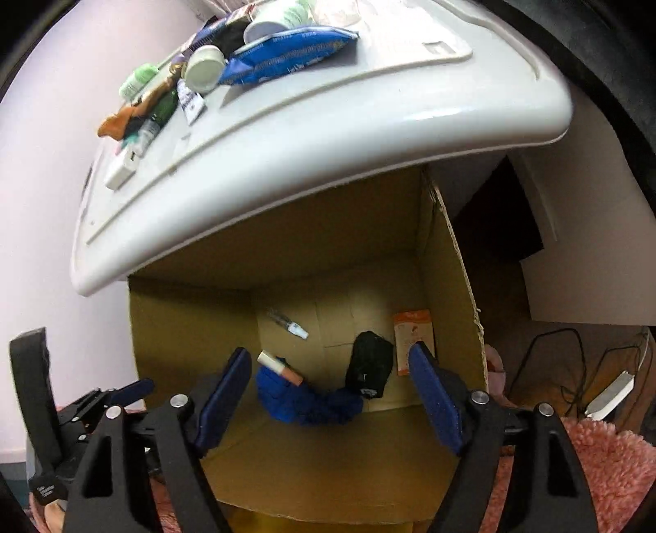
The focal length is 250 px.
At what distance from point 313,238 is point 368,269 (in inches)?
7.23

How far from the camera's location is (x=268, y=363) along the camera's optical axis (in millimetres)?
438

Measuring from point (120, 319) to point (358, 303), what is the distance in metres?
0.642

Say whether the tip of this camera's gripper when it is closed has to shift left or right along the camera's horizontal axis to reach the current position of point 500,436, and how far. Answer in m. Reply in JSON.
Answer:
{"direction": "right", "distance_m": 0.047}

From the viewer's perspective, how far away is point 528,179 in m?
0.266

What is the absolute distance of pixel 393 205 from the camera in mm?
225

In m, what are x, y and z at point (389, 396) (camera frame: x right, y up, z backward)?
(0.105, -0.200, -0.408)

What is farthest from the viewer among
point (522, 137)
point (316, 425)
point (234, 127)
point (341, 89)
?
point (316, 425)

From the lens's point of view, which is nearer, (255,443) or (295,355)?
(255,443)

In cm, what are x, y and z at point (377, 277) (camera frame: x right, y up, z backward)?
(8.2, 1.2, -43.7)

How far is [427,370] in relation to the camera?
0.088m

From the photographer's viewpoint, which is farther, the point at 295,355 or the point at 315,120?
the point at 295,355

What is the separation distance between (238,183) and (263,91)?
91mm

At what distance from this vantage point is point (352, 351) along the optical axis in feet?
1.405

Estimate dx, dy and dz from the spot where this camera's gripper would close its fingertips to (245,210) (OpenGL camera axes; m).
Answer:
(-0.054, 0.083, -0.018)

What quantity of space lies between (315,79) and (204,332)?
36.9cm

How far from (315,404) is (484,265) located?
1.303ft

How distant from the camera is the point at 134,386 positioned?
0.169 m

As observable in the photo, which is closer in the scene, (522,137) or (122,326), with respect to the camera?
(522,137)

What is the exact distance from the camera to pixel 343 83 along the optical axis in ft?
0.422

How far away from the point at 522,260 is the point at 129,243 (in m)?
0.573

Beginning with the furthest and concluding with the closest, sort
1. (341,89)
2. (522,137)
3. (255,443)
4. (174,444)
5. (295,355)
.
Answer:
(295,355) > (255,443) > (341,89) > (522,137) > (174,444)

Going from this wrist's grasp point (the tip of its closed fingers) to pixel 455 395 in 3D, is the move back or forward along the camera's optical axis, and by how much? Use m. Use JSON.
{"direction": "back", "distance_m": 0.057}

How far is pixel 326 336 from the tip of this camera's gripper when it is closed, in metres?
0.331

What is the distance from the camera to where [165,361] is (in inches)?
10.71

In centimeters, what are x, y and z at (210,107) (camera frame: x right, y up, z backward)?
(-11.1, 16.3, -17.0)

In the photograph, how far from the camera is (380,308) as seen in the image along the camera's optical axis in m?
0.430
